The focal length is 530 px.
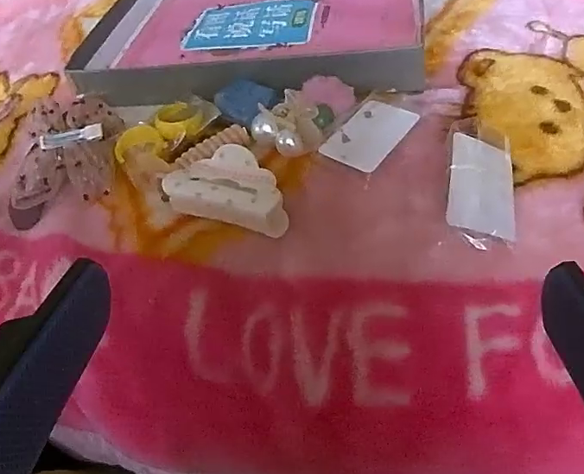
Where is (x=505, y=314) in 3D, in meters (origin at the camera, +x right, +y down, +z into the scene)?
(0.105, 0.042, 0.249)

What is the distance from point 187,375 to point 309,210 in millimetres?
120

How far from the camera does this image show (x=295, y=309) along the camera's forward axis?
0.277 metres

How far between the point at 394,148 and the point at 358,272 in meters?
0.093

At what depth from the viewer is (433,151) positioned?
32.7 centimetres

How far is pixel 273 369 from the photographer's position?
26.5 centimetres

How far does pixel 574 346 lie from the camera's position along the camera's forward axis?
0.307ft

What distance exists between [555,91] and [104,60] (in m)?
0.403

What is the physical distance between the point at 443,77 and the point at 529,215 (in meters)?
0.156

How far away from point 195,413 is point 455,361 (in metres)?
0.133

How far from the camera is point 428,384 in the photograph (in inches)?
9.55

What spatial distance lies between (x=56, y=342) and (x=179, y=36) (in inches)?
17.92

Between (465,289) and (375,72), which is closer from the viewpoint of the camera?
(465,289)

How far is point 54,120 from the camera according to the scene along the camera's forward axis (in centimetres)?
36.1

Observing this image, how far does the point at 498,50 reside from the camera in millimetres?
380

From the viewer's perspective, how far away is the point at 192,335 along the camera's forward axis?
0.930ft

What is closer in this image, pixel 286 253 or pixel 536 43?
pixel 286 253

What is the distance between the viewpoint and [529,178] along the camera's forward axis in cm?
29.2

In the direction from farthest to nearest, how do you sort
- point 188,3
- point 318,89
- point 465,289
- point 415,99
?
point 188,3 > point 415,99 > point 318,89 > point 465,289

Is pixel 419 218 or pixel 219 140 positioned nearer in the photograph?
pixel 419 218

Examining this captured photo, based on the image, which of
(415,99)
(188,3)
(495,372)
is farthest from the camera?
(188,3)

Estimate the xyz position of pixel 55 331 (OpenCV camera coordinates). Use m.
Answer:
(-0.044, 0.019, 0.092)

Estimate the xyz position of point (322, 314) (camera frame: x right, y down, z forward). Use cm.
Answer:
(1.5, 4.0, 27.2)
